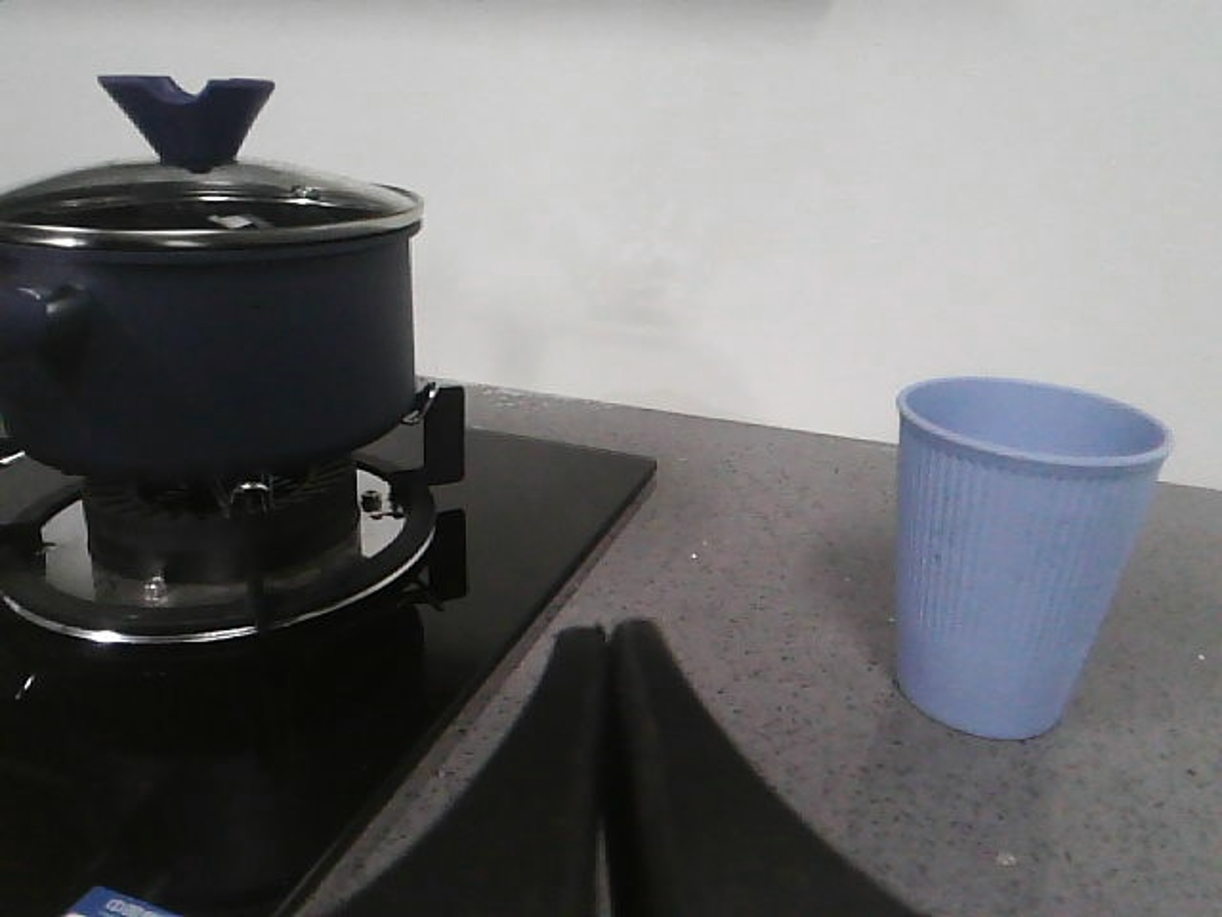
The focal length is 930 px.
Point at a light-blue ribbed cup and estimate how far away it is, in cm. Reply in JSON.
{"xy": [1028, 478], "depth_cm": 27.7}
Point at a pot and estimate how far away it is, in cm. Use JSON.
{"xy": [205, 306], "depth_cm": 30.6}
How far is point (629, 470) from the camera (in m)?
0.502
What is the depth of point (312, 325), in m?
0.328
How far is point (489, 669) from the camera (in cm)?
33.6
